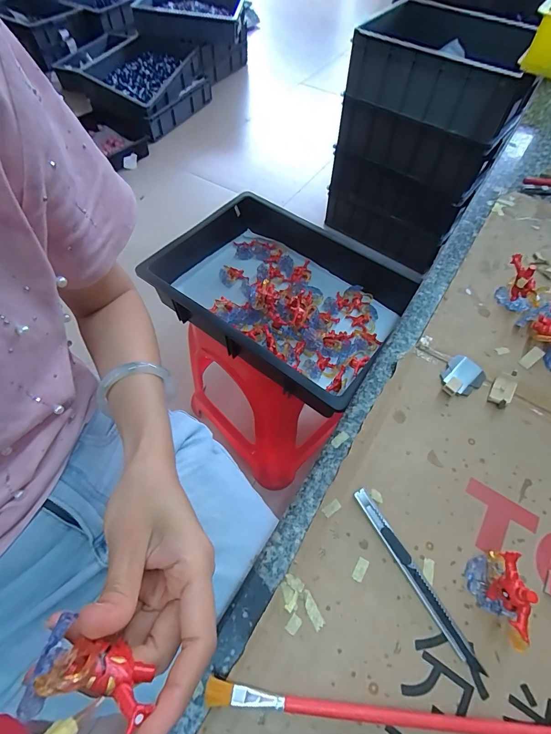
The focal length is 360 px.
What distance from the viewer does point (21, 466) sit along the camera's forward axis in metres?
0.30

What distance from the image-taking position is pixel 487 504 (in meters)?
0.29

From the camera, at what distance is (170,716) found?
0.15 metres

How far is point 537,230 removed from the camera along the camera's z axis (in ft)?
1.55

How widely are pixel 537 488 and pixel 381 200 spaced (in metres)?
1.37

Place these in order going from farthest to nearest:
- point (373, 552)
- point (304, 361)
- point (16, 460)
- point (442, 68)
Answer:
point (442, 68) → point (304, 361) → point (16, 460) → point (373, 552)

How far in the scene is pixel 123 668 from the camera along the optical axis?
16.2 centimetres

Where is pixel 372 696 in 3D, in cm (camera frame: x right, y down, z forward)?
(6.2, 21.1, 22.7)

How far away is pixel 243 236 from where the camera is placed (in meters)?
0.82

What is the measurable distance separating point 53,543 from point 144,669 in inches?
8.89

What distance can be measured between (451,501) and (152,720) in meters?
0.24

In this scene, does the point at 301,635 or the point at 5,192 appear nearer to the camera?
the point at 5,192

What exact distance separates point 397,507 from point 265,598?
0.403 ft

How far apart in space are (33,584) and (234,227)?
70.9 centimetres

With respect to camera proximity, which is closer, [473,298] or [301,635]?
[301,635]

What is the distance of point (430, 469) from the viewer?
0.30 metres

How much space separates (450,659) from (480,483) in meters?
0.13

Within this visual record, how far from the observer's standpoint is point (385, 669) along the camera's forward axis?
0.23m

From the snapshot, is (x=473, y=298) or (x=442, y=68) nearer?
(x=473, y=298)

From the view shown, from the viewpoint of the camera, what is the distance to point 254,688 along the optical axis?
0.23 meters

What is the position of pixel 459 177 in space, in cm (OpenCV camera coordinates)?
(59.6, -61.4, 115.1)

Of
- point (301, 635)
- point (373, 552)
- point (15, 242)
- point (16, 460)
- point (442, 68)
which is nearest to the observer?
point (15, 242)

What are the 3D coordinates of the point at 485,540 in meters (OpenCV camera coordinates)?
(0.163, 0.135, 0.276)
